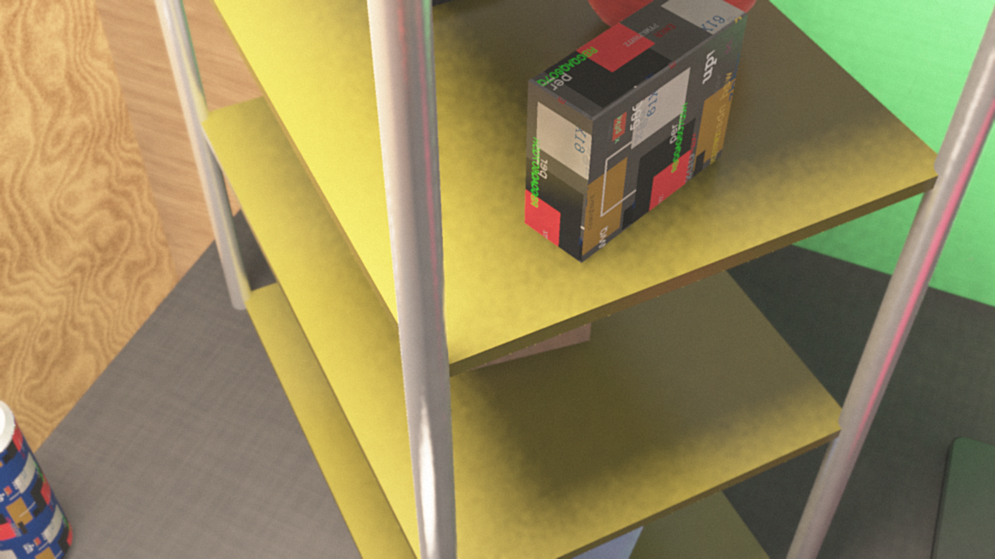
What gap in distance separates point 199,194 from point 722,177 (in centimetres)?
186.7

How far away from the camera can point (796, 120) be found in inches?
19.59

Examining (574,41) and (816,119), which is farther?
(574,41)

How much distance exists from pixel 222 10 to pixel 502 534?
0.279 meters

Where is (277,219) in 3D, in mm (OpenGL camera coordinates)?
(-131, 36, -708)

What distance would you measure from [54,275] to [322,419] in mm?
515

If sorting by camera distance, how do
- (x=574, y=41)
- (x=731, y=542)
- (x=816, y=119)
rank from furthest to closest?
(x=731, y=542) > (x=574, y=41) > (x=816, y=119)

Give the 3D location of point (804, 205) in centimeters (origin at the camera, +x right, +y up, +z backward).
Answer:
(12.0, 2.9, -46.4)

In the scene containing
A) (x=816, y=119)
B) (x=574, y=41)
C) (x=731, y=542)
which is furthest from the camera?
(x=731, y=542)

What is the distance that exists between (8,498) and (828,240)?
2.020ft

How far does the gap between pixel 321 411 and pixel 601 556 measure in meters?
0.239

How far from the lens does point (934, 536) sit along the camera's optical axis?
2.523 feet

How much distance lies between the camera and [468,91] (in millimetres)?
510

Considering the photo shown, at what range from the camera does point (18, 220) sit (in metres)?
1.134

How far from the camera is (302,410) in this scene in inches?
32.81

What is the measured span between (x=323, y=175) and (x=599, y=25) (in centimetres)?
15.3

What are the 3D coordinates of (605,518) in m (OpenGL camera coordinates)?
(0.052, -0.115, -0.574)

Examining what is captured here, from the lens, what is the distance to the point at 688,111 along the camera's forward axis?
0.438 meters

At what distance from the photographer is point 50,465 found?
0.812 meters

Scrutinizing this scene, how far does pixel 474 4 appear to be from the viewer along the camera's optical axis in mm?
552

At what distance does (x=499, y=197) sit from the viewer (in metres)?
0.467
